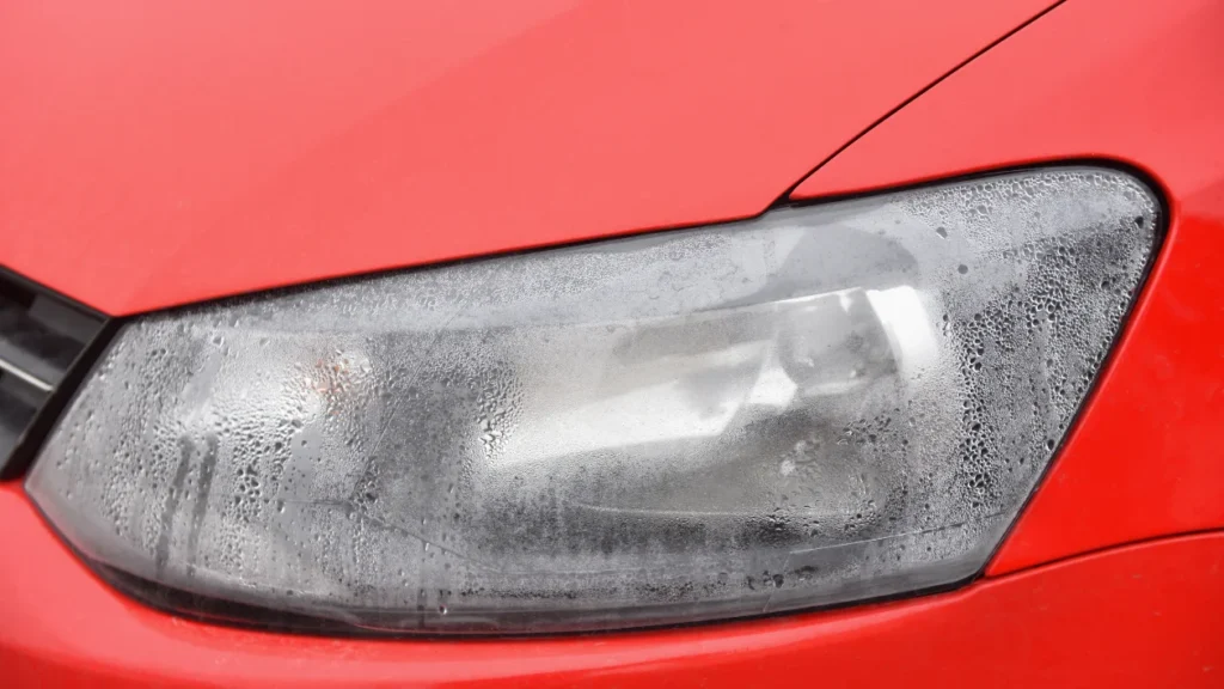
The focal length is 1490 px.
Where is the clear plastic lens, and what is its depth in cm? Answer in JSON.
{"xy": [611, 416], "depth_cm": 73.2}
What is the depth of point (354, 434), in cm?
74.1
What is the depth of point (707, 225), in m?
0.759
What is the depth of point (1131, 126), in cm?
76.8
